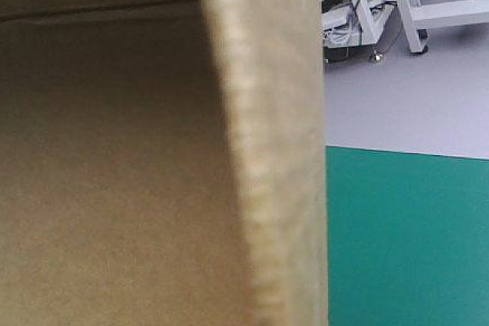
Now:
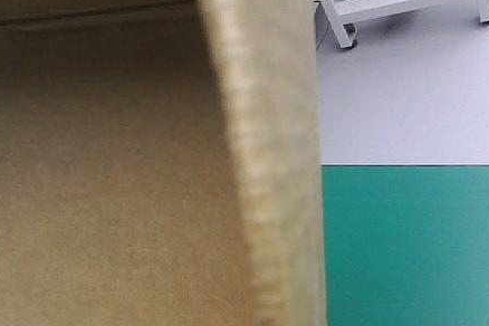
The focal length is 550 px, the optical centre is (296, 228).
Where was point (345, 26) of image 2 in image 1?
[418, 31]
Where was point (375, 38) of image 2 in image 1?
[447, 46]
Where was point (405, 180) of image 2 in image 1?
out of view
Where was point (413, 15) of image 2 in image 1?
[487, 27]
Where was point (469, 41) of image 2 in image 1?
out of view
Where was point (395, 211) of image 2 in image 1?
[478, 200]
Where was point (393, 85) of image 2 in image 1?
[460, 93]
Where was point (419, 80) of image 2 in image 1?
[487, 91]
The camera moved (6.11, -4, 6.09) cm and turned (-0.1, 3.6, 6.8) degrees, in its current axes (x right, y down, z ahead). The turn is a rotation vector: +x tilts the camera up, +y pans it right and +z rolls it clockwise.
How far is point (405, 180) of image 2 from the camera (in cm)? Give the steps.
In image 1: out of view, so can't triangulate
Depth by eye ~ 65.8 cm
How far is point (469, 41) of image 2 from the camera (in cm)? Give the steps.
In image 1: out of view, so can't triangulate
Depth by eye ~ 204.6 cm
